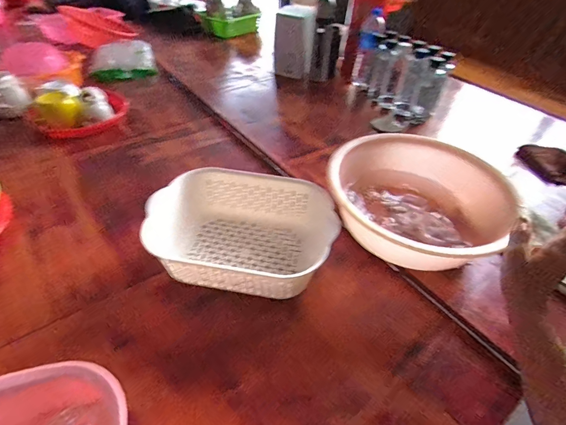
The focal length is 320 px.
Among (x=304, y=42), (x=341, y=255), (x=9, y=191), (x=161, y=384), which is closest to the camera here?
(x=161, y=384)

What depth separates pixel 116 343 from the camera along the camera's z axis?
0.45m

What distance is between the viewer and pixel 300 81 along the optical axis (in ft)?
3.75

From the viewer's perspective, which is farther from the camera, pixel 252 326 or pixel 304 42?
pixel 304 42

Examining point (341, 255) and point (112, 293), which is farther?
point (341, 255)

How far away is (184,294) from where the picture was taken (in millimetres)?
506

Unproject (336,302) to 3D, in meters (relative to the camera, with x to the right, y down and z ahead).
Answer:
(0.089, 0.149, 0.528)

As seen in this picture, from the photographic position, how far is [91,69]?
108.6 cm

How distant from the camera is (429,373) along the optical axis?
45.1cm

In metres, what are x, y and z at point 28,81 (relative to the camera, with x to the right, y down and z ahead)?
(-0.754, -0.389, 0.943)

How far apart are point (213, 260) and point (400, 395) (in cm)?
35.5

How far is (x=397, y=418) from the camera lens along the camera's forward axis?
1.344ft

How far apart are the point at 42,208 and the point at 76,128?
0.28 metres

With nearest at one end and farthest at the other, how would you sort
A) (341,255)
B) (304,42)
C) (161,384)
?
1. (161,384)
2. (341,255)
3. (304,42)

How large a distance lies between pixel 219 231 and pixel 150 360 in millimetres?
253

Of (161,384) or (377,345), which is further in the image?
(377,345)

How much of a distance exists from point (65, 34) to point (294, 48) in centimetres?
90.4

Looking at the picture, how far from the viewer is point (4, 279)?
0.53 meters

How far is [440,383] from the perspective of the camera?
44.2 cm

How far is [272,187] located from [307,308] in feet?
0.76

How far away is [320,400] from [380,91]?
2.913 feet

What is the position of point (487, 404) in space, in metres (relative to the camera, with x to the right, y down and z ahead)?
(0.270, 0.252, 0.420)

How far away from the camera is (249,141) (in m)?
0.84
